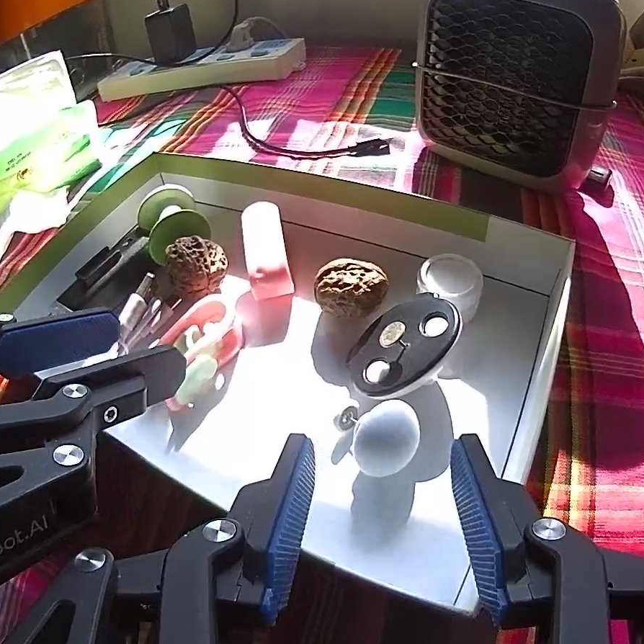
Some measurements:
<question>Does the width of the small white knob exceed 2 inches? Yes or no?</question>
<answer>no</answer>
<question>Checking: how far is the small white knob from my camera right now? Tell me briefly.</question>
<answer>I'd say 5.4 inches.</answer>
